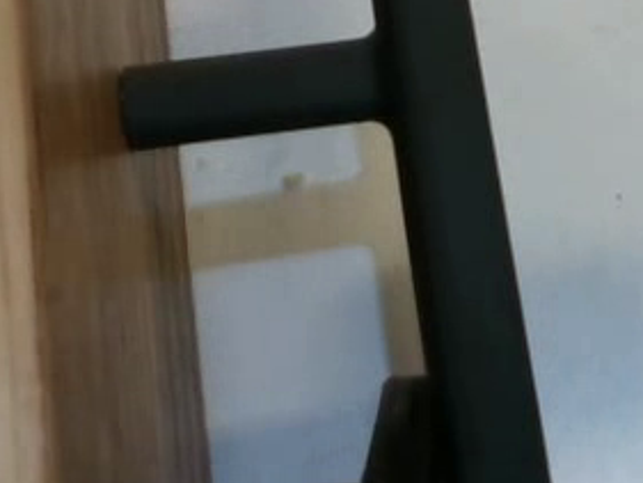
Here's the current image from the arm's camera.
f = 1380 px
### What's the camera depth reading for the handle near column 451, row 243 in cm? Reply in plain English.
Relative to the camera, the handle near column 451, row 243 sits at a depth of 18.2 cm.

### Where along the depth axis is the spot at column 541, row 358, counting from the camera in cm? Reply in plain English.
Relative to the camera, the spot at column 541, row 358 sits at a depth of 26.5 cm.

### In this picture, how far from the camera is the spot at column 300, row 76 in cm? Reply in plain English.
The spot at column 300, row 76 sits 20.3 cm from the camera.

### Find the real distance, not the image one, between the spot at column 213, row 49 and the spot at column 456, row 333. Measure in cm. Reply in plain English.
Taking depth into account, the spot at column 213, row 49 and the spot at column 456, row 333 are 13.0 cm apart.

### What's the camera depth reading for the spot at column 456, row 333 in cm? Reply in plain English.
Along the camera's viewing axis, the spot at column 456, row 333 is 17.9 cm out.

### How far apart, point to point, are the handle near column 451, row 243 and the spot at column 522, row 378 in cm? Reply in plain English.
The distance separating the handle near column 451, row 243 and the spot at column 522, row 378 is roughly 2.0 cm.

